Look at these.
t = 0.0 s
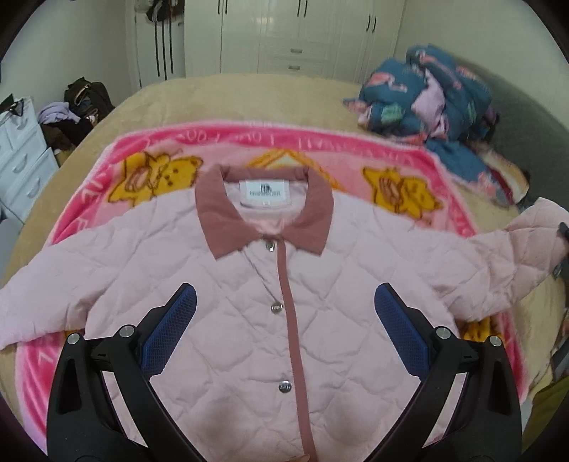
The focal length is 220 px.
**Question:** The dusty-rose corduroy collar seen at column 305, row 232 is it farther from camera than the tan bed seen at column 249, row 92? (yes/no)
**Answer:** no

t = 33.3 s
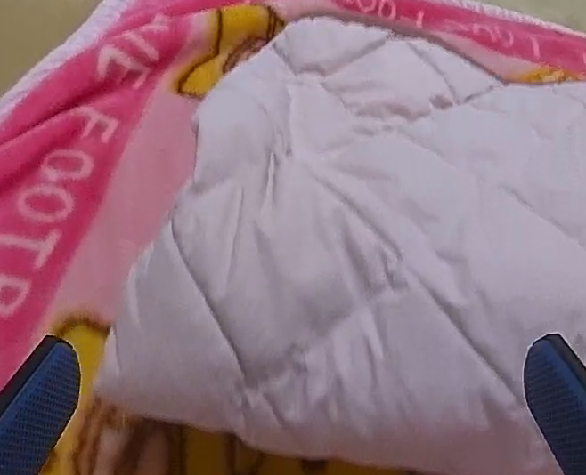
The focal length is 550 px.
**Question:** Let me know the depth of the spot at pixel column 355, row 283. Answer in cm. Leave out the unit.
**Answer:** 20.5

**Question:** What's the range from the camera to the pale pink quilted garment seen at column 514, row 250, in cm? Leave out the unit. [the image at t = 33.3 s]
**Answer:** 21.7

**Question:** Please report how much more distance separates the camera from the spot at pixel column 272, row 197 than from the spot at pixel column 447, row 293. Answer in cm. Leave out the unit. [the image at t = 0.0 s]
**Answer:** 12.0

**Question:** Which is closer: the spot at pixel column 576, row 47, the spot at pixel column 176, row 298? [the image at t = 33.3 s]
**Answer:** spot at pixel column 176, row 298

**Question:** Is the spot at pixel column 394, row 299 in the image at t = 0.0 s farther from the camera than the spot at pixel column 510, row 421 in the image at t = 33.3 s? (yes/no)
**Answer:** no

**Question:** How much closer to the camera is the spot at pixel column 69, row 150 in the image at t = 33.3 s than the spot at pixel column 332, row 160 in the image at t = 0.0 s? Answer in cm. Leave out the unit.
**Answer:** 13.2

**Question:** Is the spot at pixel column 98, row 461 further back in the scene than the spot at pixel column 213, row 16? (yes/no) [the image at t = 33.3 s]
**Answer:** no

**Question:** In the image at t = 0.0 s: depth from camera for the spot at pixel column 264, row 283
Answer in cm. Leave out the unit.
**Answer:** 28.2

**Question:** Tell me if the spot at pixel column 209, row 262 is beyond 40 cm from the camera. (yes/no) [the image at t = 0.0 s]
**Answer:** no

